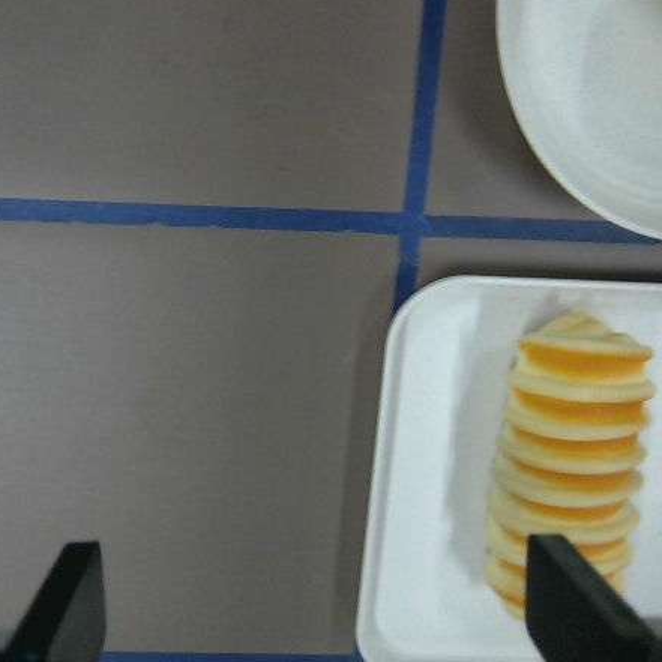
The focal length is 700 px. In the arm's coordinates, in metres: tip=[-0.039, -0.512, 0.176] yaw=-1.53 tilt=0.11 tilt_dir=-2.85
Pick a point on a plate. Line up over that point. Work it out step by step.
Plate: pixel (427, 605)
Where the gripper would land: (276, 350)
Offset right in the picture ≈ 0.077 m
Offset up in the picture ≈ -0.141 m
Picture right, in the arm's axes = (cos(yaw), sin(yaw)) = (cos(-1.53), sin(-1.53)) = (0.041, -0.999)
Picture up, in the arm's axes = (-sin(yaw), cos(yaw)) = (0.999, 0.041)
Move = offset right × picture right + offset up × picture up = 0.077 × (0.041, -0.999) + (-0.141) × (0.999, 0.041) = (-0.138, -0.083) m
Goal = tip + move = (-0.039, -0.512) + (-0.138, -0.083) = (-0.177, -0.595) m
Distance to move = √((-0.138)² + (-0.083)²) = 0.161 m
Lined up already (within 0.02 m)? 0.161 ≥ 0.02, so no
